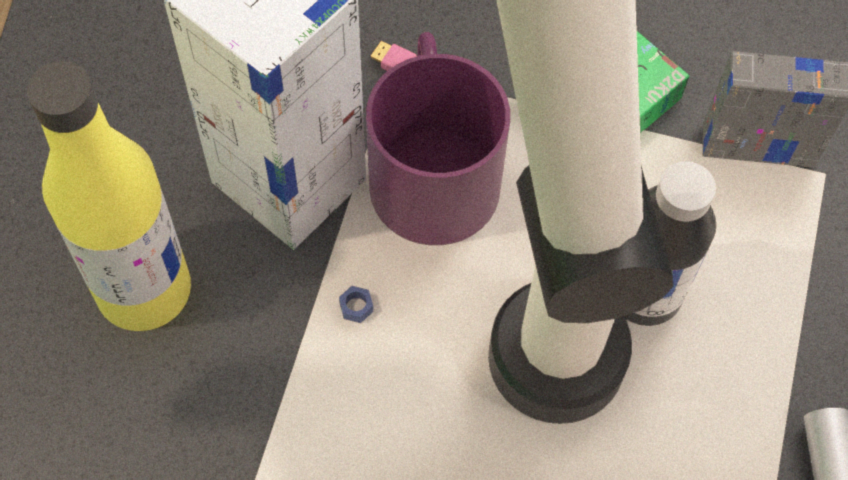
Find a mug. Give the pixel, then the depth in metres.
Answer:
[436,136], 0.886 metres

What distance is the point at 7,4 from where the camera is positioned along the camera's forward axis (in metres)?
2.016

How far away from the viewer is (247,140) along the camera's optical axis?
0.761 metres

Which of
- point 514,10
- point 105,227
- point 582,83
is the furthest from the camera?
point 105,227

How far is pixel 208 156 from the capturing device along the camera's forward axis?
2.742 feet

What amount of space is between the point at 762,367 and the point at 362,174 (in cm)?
27.9

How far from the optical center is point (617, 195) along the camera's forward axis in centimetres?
57.9

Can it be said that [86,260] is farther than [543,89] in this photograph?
Yes

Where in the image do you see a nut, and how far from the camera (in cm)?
(351, 295), 83.2 cm

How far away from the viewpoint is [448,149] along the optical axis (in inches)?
34.73

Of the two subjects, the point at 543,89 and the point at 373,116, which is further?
the point at 373,116

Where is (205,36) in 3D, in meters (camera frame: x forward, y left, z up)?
(0.689, 0.113, 0.105)

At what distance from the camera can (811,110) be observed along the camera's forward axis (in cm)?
82.4

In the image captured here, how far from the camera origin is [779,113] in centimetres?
83.1

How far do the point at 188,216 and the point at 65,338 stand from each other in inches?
4.32

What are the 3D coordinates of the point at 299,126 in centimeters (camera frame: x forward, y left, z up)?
(74.1, 6.9, 6.3)

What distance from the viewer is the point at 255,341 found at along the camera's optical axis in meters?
0.826

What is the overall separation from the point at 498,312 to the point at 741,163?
20.9 cm

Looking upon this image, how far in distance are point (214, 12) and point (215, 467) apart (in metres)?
0.272
